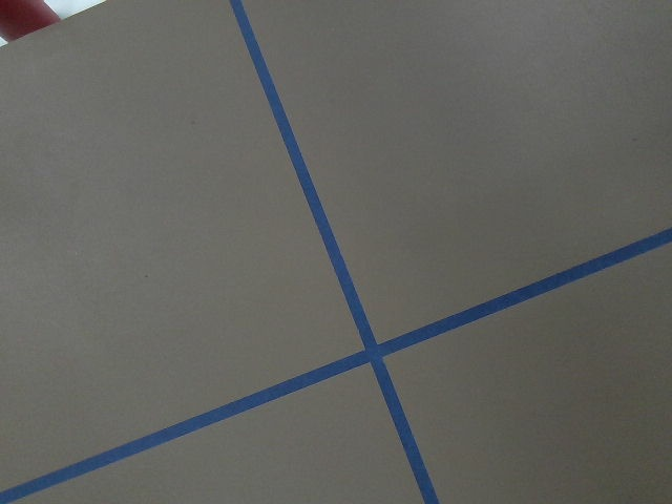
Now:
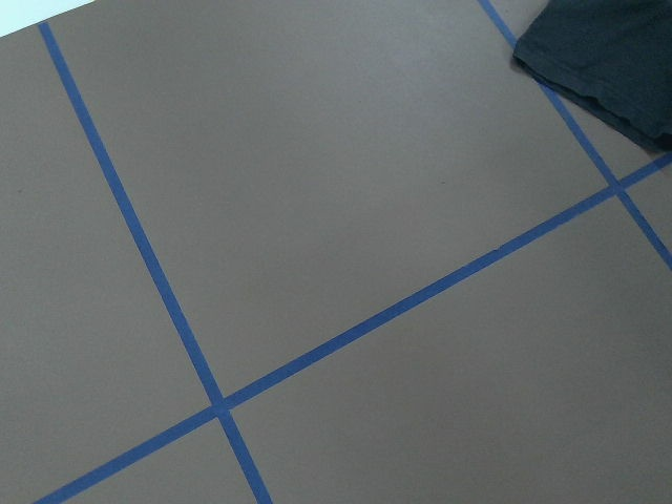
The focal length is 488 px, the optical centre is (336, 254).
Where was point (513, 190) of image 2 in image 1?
out of view
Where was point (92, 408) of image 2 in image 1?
[253, 338]
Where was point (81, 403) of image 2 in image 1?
[243, 331]
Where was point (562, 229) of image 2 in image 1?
out of view
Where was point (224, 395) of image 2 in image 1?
[377, 341]
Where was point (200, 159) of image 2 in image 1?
[367, 97]
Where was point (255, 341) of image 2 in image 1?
[412, 292]
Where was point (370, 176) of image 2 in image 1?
[551, 126]
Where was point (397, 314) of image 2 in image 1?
[568, 281]
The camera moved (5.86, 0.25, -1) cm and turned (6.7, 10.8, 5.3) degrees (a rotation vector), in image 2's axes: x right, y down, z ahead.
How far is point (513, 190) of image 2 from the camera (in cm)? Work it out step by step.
Same point in image 1: out of view, so can't triangulate
Estimated depth: about 44.7 cm
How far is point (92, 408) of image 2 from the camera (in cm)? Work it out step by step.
Same point in image 1: (253, 338)
Lens distortion: small
Without the rotation = (253, 338) rotated by (-6.7, -10.8, -5.3) degrees = (162, 417)
Parallax in x = 162 - 92 = 70 px
Pixels from centre = 162 - 336 = -174 px
Depth = (focal length * move right - pixels from centre * move ahead) / parallax = (488 * 5.86 - (-174) * (-1)) / 70 = (2859.68 - 174) / 70 = 2685.68 / 70 = 38.4 cm
